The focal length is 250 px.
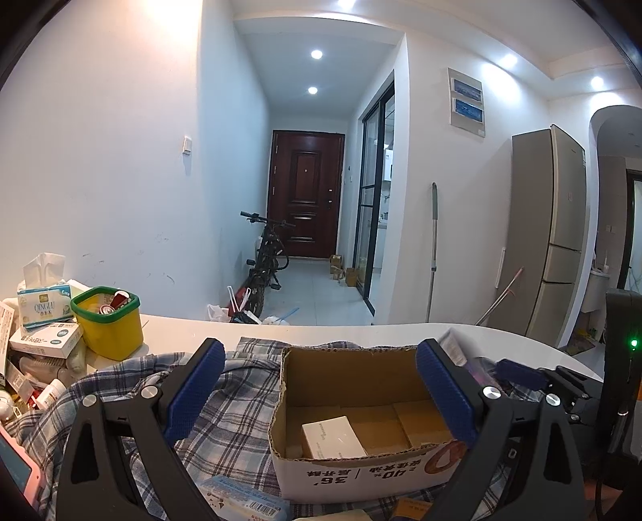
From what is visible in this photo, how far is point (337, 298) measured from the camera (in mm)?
2645

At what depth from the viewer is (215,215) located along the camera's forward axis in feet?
5.330

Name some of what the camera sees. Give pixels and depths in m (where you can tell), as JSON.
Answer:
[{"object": "bicycle", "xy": [265, 264]}, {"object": "tissue pack", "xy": [44, 304]}, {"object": "white table", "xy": [360, 332], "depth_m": 0.482}, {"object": "plaid cloth", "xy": [240, 421], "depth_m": 0.240}, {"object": "carton", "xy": [352, 476], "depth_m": 0.132}, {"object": "white box", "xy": [332, 437], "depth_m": 0.174}]

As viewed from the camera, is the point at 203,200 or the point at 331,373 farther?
the point at 203,200

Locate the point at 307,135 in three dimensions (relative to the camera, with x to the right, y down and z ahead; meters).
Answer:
(-0.209, -2.227, 3.625)

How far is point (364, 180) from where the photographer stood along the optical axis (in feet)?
9.144

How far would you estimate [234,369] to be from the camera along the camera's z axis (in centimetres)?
29.7

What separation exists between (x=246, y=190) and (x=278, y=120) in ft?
6.380

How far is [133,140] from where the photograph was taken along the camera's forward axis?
0.607 meters

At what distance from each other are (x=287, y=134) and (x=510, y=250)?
3.581m

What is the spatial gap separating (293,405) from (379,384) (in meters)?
0.106

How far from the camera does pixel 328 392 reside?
0.259 m

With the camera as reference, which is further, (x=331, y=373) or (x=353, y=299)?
(x=353, y=299)

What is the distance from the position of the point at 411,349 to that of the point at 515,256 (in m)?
1.792

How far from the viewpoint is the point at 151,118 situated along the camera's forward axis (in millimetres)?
671

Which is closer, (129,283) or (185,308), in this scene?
(129,283)

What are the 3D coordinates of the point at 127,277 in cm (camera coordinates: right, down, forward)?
(-71.1, 2.7, 70.6)

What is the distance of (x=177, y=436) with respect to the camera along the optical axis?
0.204 feet
